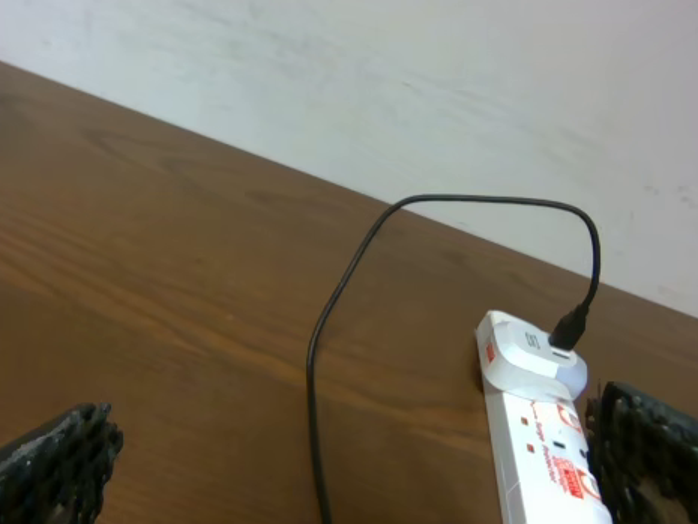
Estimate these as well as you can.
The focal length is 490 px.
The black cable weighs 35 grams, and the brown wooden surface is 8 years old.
[request] Quick sanity check: the spot at pixel (302, 304) more than 20 cm out from the camera?
[reply] Yes.
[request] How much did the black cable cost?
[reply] I can't tell the cable's price from the photo.
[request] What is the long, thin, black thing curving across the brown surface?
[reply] A black cable.
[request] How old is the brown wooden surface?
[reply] The brown wooden surface is 8 years old.
[request] How far off is the spot at pixel (59, 295) from whoever took this picture, in centimetres? Round it. Number only.
[reply] 31
[request] camera to the plain white wall at pixel (461, 84) distance pls
Answer in centimetres. Round it. Number only.
[reply] 55
[request] what is distance between the spot at pixel (59, 295) and the plain white wall at pixel (461, 84)
Answer in centimetres. Round it. Number only.
[reply] 45
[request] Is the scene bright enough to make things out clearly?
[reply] Yes, the lighting is good enough to see the objects clearly.
